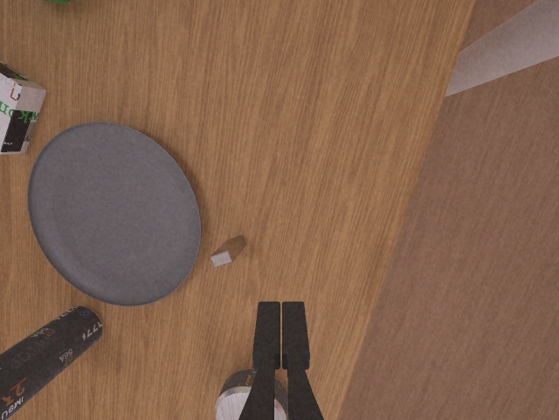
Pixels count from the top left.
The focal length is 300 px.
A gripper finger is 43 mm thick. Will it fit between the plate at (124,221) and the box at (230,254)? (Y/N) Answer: N.
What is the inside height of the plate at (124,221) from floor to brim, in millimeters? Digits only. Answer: 12
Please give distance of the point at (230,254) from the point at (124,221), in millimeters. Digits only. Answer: 146
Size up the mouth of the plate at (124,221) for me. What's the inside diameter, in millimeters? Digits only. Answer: 205
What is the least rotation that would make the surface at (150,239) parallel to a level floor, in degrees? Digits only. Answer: 0
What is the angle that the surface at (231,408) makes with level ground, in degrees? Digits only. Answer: 0
